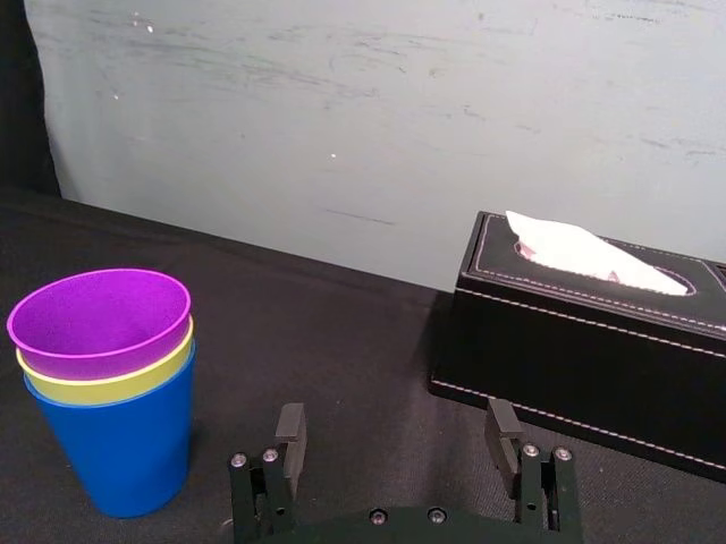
Find the distance between the spot at (583, 365) and the yellow-green cup at (115, 391). A rough figure will do.
Answer: Approximately 24 centimeters
So how far away from us is the spot at (583, 365) in this picture? A rough figure will do.
Answer: Approximately 26 centimeters
Tell me how far into the scene the spot at (583, 221) sits, measured from the camera. A rough figure will do.
Answer: Approximately 61 centimeters
Tell me how far into the scene the spot at (489, 169) sits, measured from the camera. A rough figure will do.
Answer: Approximately 62 centimeters
Based on this photo, what's the distance between the spot at (489, 169) and the spot at (290, 213)? A rough figure will do.
Answer: Approximately 33 centimeters
Work out how far the yellow-green cup at (115, 391) is from the camera's viewpoint. A rough figure will do.
Answer: Approximately 16 centimeters
